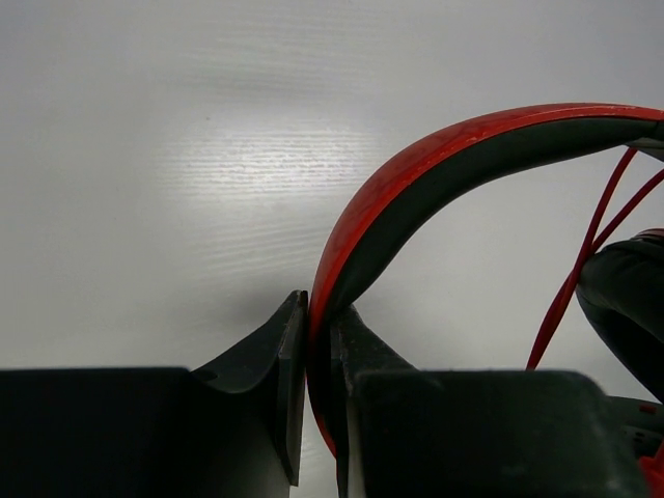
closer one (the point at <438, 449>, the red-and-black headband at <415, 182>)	The point at <438, 449>.
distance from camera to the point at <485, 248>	31.7 cm.
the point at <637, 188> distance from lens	39.3 cm.
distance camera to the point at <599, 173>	37.6 cm.
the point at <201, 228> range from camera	23.6 cm.
